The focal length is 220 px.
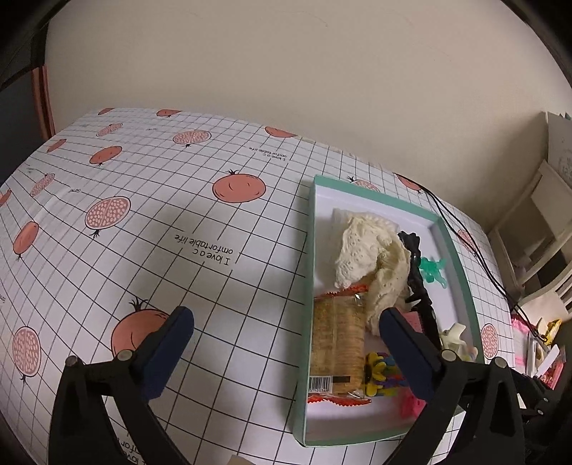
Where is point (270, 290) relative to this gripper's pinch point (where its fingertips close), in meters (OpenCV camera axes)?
(-0.012, 0.010, 0.073)

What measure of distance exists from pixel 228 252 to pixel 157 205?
4.61 inches

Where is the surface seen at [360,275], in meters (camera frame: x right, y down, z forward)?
(0.066, 0.029, 0.181)

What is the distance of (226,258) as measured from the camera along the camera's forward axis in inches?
8.48

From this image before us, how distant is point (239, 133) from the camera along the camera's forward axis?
0.384m

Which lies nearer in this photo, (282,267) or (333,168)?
(282,267)

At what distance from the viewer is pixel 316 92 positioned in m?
0.369

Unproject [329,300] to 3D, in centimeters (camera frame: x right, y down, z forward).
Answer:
(3.8, 4.8, 17.7)

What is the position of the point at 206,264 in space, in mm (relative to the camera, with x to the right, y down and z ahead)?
(-76, 21, 206)

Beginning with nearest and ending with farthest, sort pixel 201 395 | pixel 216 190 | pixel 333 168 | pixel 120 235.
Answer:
pixel 201 395 < pixel 120 235 < pixel 216 190 < pixel 333 168

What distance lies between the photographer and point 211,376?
144mm

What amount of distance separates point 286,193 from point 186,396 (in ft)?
0.864

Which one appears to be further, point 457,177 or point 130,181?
point 457,177

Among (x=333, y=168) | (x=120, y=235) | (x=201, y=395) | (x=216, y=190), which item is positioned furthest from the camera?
(x=333, y=168)

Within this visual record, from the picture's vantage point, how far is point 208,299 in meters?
0.185

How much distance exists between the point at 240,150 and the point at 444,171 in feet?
1.503

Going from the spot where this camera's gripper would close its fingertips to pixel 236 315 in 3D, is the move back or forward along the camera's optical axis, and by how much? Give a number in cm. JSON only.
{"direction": "forward", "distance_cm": 5.2}

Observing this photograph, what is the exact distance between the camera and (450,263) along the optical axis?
0.265 m

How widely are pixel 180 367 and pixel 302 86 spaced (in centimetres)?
48.6

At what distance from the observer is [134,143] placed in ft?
1.035

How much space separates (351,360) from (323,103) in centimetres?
44.8

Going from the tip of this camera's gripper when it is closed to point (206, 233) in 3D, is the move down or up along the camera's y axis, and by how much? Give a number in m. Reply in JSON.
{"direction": "up", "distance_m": 0.046}

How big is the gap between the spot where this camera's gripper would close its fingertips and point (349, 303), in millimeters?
71

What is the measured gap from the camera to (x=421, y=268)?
0.252 m

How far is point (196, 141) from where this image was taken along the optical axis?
34.3cm

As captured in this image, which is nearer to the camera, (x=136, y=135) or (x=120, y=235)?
(x=120, y=235)

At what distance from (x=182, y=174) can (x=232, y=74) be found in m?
0.261
